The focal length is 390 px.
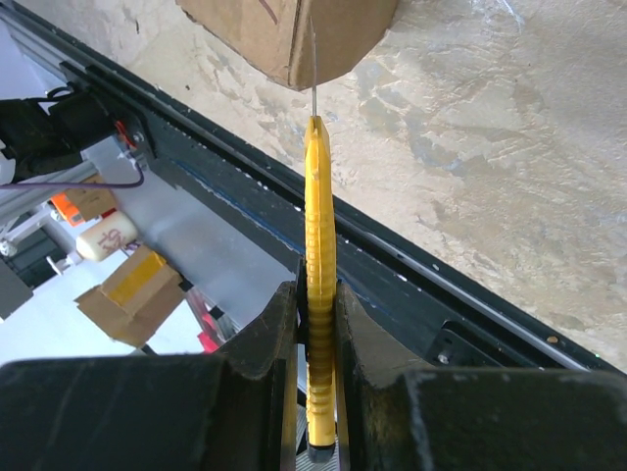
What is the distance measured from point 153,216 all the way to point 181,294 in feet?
0.89

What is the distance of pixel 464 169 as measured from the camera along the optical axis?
0.687 ft

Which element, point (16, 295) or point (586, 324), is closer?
point (586, 324)

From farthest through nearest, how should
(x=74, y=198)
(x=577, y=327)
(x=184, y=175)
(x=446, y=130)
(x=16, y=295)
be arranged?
(x=16, y=295) > (x=74, y=198) > (x=184, y=175) > (x=577, y=327) > (x=446, y=130)

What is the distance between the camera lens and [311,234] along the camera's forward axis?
0.12 meters

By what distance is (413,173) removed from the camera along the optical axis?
237 millimetres

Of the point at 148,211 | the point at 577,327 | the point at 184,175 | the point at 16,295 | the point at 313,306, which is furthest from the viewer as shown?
the point at 16,295

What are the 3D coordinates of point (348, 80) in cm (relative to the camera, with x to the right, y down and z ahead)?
(1.6, -9.4, 22.6)

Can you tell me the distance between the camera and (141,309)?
82.7cm

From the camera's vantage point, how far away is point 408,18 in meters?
0.18

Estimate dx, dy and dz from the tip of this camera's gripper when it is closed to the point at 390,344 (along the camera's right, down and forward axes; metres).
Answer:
(0.017, 0.005, -0.065)

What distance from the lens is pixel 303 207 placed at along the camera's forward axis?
0.35 metres

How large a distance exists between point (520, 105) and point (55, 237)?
2.95 metres

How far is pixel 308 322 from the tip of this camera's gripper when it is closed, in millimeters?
26

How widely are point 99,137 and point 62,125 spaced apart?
46mm

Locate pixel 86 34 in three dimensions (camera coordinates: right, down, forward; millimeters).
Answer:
(-269, -237, 437)

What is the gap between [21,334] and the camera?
221.7 centimetres

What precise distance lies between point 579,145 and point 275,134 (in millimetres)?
214

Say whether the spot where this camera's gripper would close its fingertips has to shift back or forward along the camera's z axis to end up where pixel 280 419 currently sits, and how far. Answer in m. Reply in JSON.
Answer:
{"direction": "back", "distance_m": 0.081}

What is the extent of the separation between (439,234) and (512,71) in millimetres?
115

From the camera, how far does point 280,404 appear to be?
7.0 centimetres

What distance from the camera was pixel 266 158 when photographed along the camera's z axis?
0.35m

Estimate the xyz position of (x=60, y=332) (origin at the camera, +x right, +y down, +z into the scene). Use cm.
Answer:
(-155.8, 54.0, 227.5)

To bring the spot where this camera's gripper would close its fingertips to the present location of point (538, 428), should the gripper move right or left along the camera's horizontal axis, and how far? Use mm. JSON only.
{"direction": "right", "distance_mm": 19}

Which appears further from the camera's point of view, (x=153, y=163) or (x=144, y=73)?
(x=153, y=163)

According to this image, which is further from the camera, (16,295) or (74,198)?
(16,295)

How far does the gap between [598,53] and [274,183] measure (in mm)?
268
